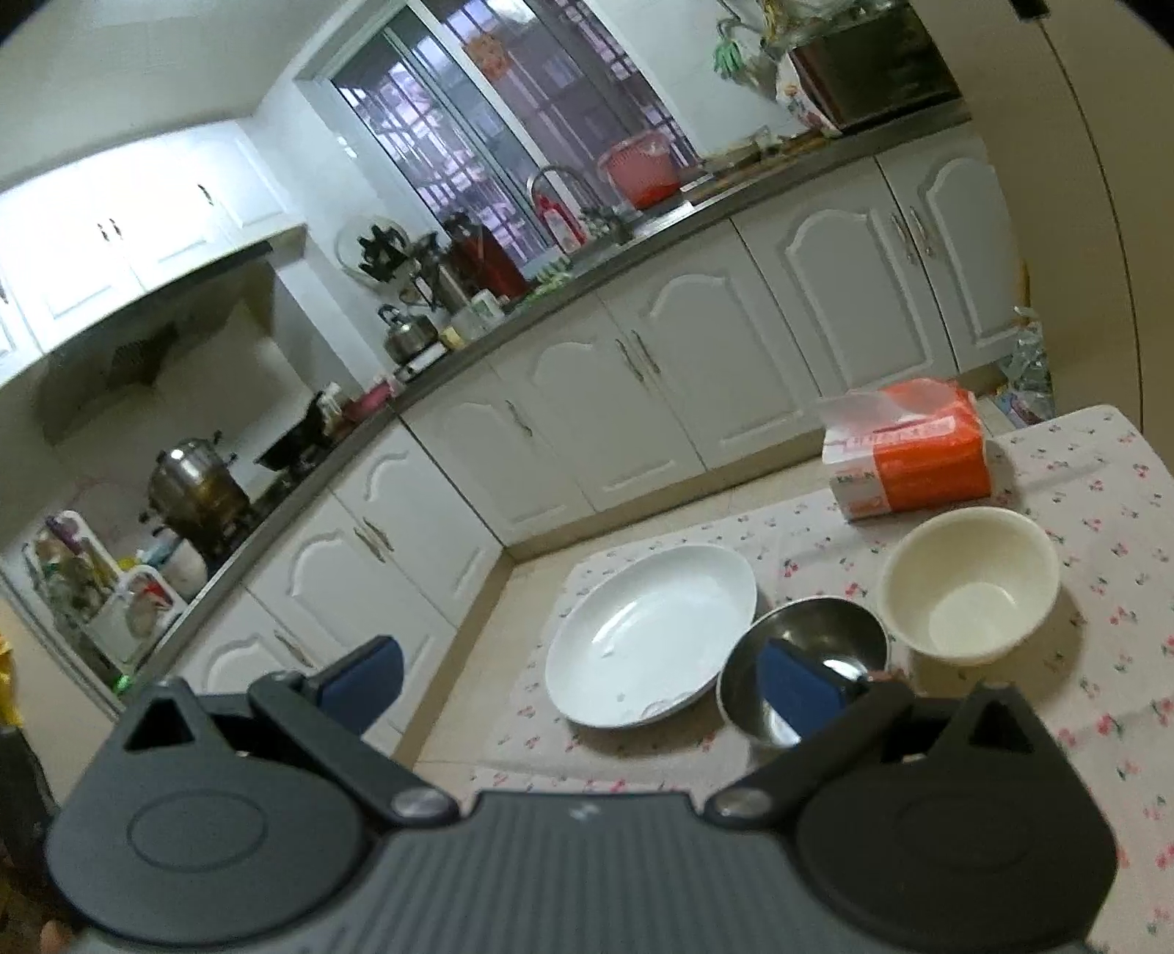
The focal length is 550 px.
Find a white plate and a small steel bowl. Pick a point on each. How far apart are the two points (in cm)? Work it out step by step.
White plate: pixel (650, 637), depth ≈ 41.9 cm
Small steel bowl: pixel (833, 630), depth ≈ 29.3 cm
Difference in the image plane ≈ 9.8 cm
Depth difference = 41.9 − 29.3 = 12.6 cm
Straight-line distance = √(difference in the image plane² + depth difference²) = √(9.8² + 12.6²) = 16.0 cm
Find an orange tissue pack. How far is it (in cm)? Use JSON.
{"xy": [907, 445], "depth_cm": 32.8}
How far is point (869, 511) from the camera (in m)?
0.365
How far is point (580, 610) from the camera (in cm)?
47.9
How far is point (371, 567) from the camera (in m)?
1.405
